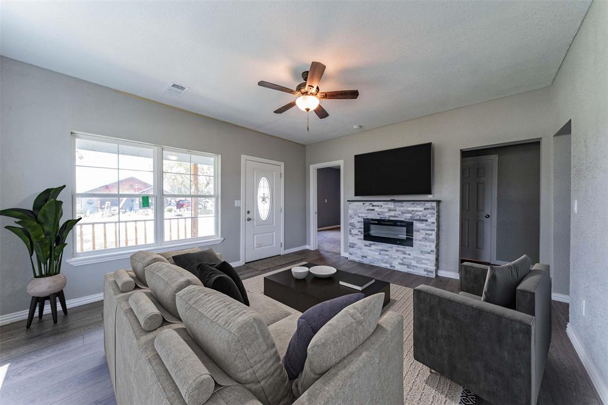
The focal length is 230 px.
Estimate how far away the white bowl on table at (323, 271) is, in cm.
268.2
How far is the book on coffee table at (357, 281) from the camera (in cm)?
252.5
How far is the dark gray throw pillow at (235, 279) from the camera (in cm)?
174.6
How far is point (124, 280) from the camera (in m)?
1.575
